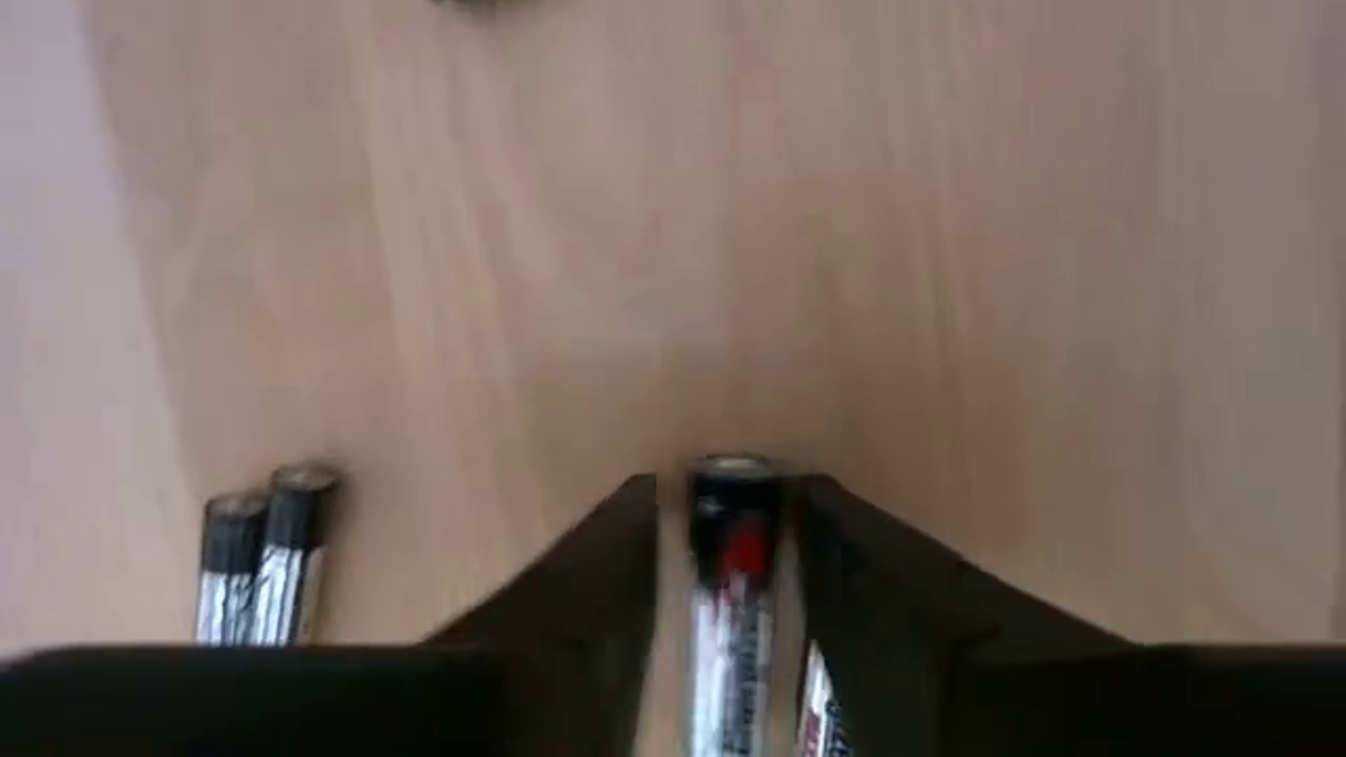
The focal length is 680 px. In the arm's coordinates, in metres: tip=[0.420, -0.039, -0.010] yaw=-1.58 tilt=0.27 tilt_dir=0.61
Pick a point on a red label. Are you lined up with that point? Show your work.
Red label: at (735, 560)
Where the gripper would land: (741, 503)
Offset right in the image: about 0.000 m
Offset up in the image: about -0.004 m
Image right, in the arm's axes = (cos(yaw), sin(yaw)) = (cos(-1.58), sin(-1.58)) = (-0.009, -1.000)
Image up, in the arm's axes = (-sin(yaw), cos(yaw)) = (1.000, -0.009)
Move = offset right * image right + offset up * image up = 0.000 * (-0.009, -1.000) + (-0.004) * (1.000, -0.009) = (-0.004, 0.000) m
Goal = tip + move = (0.420, -0.039) + (-0.004, 0.000) = (0.416, -0.039) m
Length of the move = sqrt((-0.004)^2 + 0.000^2) = 0.004 m
Lined up (within 0.02 m)? 0.004 < 0.02, so yes
